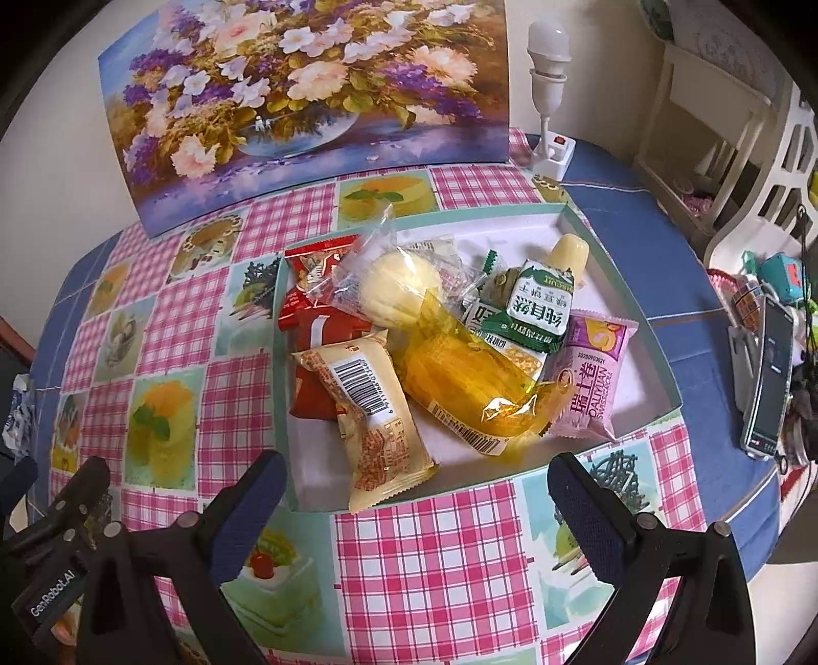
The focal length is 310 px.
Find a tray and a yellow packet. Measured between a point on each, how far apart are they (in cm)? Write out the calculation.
Tray: at (521, 231), depth ≈ 29.1 cm
Yellow packet: at (390, 460), depth ≈ 15.7 cm
Difference in the image plane ≈ 22.1 cm
Depth difference = 29.1 - 15.7 = 13.4 cm
Distance = √(difference in the image plane² + depth difference²) = √(22.1² + 13.4²) = 25.8 cm
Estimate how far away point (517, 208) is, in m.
0.275
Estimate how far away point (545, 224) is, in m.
0.294
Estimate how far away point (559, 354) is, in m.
0.202
